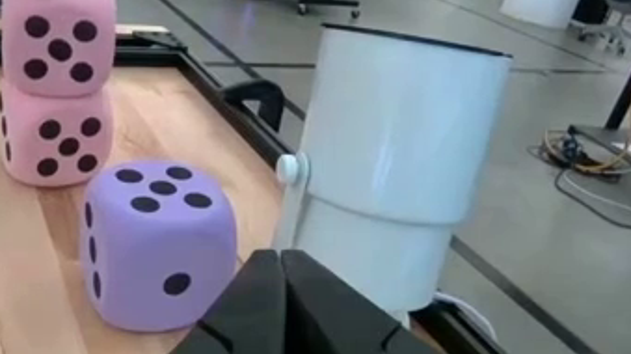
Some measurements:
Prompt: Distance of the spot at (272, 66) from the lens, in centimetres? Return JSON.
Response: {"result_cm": 349.8}

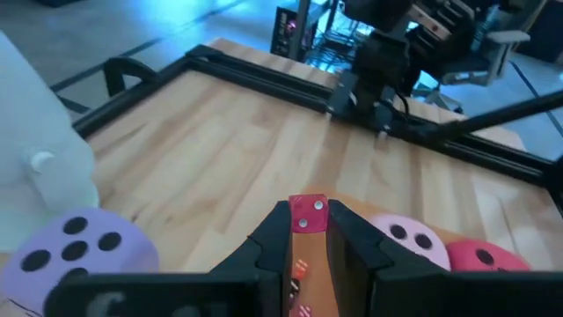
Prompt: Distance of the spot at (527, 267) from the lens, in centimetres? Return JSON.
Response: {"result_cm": 27.2}

